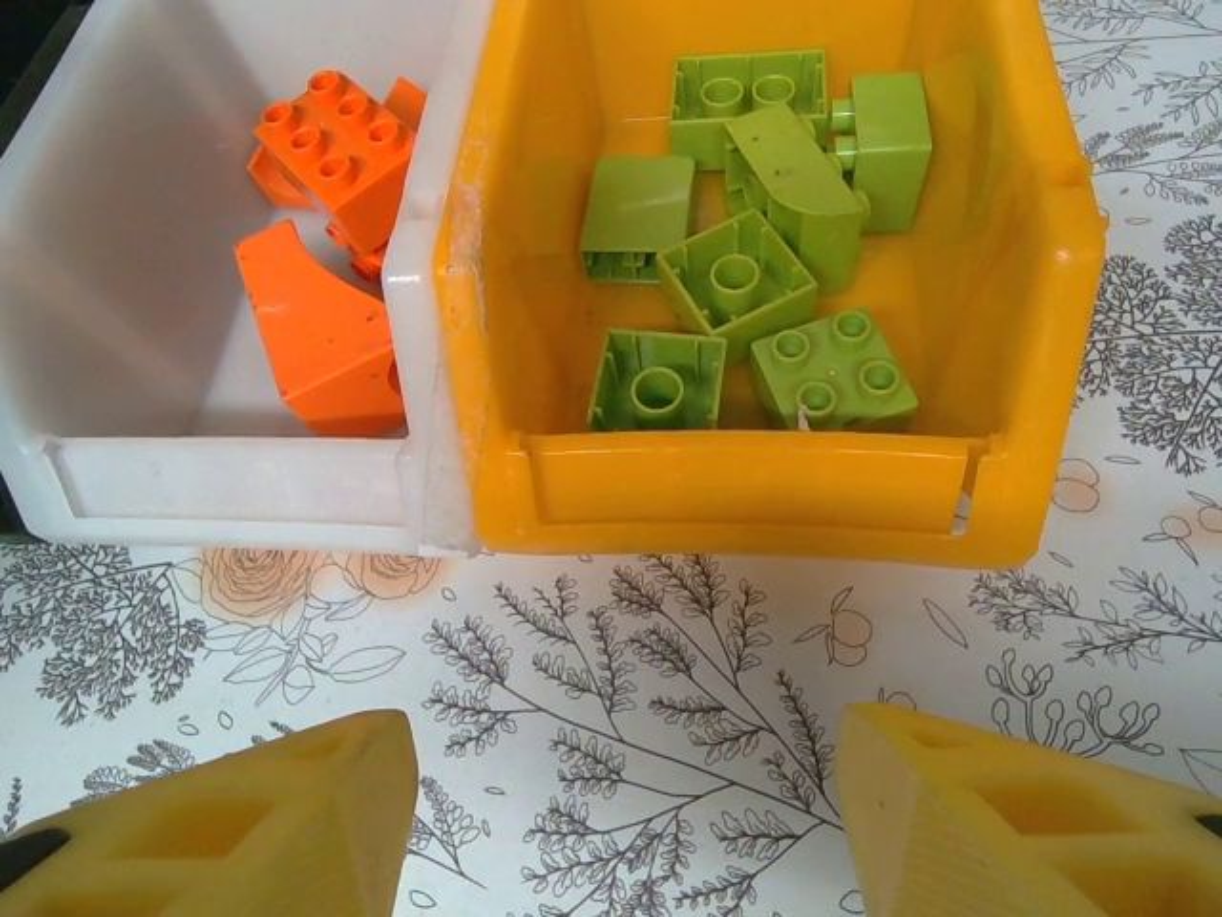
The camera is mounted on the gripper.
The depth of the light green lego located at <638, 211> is 221 mm.
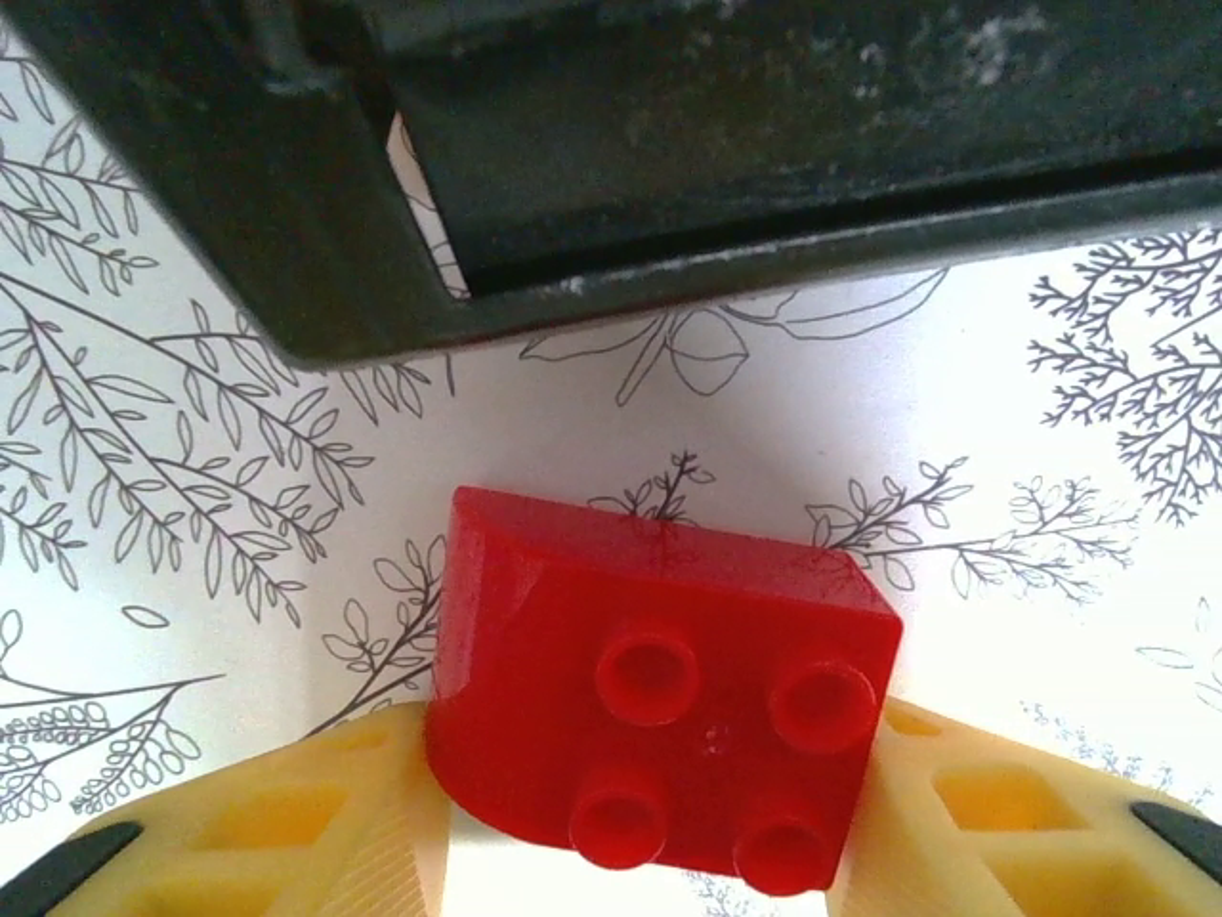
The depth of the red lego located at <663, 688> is 70 mm.
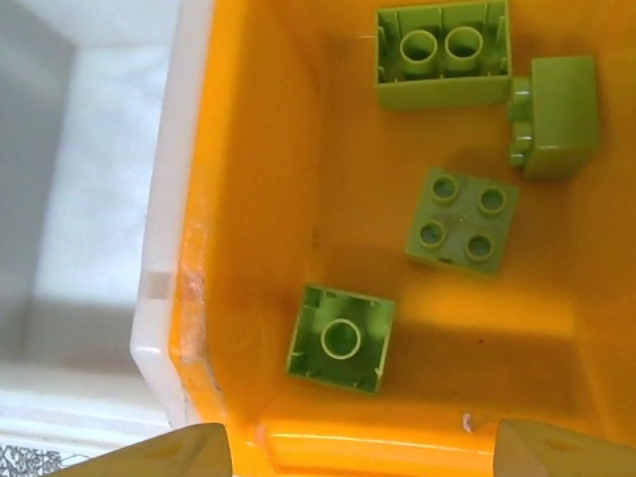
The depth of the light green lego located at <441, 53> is 184 mm.
